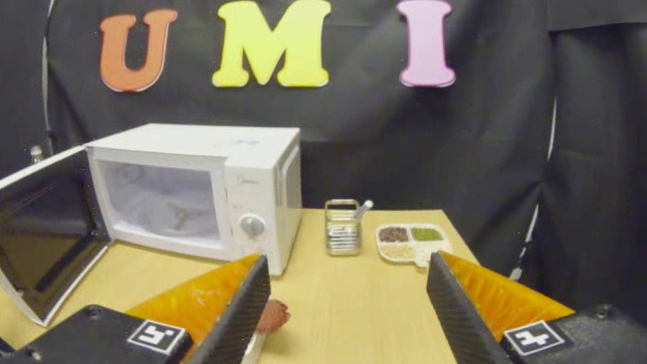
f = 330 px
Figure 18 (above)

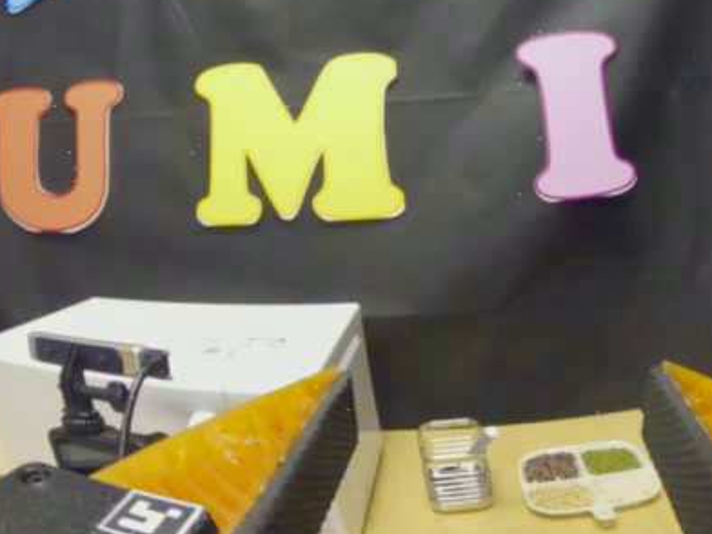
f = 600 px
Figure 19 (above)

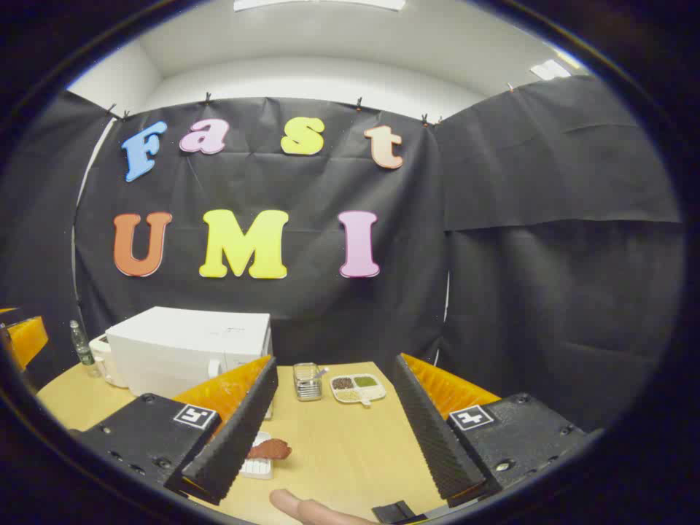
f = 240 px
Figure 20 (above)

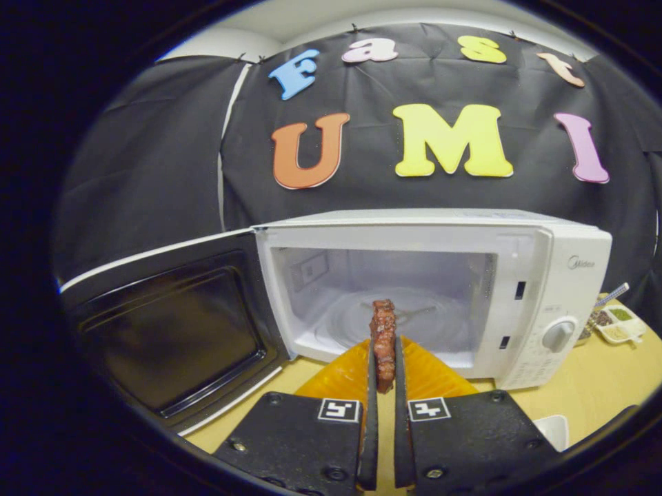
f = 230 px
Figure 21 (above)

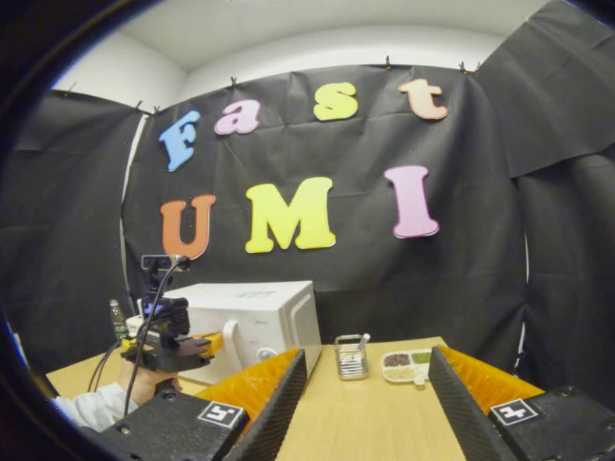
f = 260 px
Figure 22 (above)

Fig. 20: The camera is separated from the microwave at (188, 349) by 37.4 centimeters.
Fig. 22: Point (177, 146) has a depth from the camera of 113.4 centimeters.
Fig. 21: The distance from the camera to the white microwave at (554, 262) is 11.6 centimeters.
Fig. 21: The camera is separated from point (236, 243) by 27.2 centimeters.
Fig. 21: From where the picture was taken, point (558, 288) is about 11.6 centimeters away.
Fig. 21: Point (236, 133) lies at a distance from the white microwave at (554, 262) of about 103.0 centimeters.
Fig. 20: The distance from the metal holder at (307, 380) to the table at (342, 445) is 24.3 centimeters.
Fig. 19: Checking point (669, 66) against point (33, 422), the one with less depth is point (33, 422).
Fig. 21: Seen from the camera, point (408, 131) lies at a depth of 56.6 centimeters.
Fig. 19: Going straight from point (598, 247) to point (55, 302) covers 99.1 centimeters.
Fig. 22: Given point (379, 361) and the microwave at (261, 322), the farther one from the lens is point (379, 361).
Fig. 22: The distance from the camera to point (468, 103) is 79.6 centimeters.
